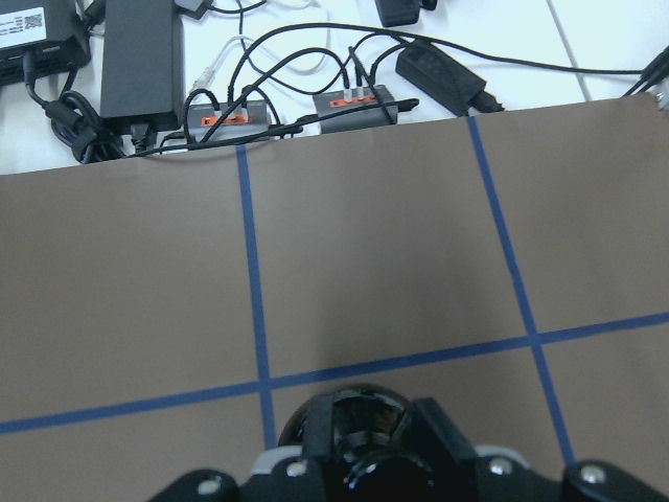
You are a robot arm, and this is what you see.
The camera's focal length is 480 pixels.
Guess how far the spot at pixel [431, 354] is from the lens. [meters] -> 0.426 m.
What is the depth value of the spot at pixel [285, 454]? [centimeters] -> Around 11.9 cm.
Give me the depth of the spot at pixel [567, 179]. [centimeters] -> 48.8 cm, roughly.
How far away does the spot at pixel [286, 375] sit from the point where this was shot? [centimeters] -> The camera is 41.7 cm from the spot at pixel [286, 375].
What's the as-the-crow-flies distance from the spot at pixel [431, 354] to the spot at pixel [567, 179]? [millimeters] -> It comes to 229 mm.
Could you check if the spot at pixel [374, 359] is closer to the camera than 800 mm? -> Yep.
